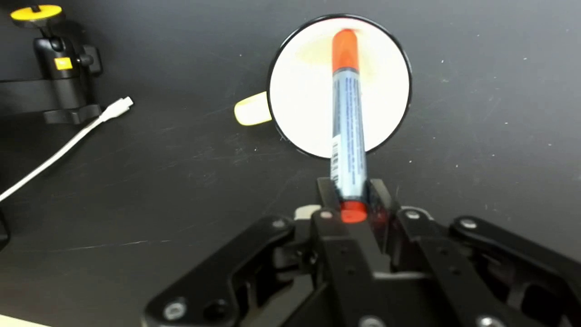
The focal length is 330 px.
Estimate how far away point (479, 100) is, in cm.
30.5
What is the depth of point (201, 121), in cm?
32.2
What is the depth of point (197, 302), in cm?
8.4
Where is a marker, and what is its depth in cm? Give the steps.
Pixel: (348, 122)
Edge pixels: (332, 126), (362, 126)
Span in the image = 362 - 332 = 30 px
Physical span ≈ 1.7 cm
Distance from the camera = focal length × physical span / span in the image = 330 × 1.7 / 30 = 18.7 cm
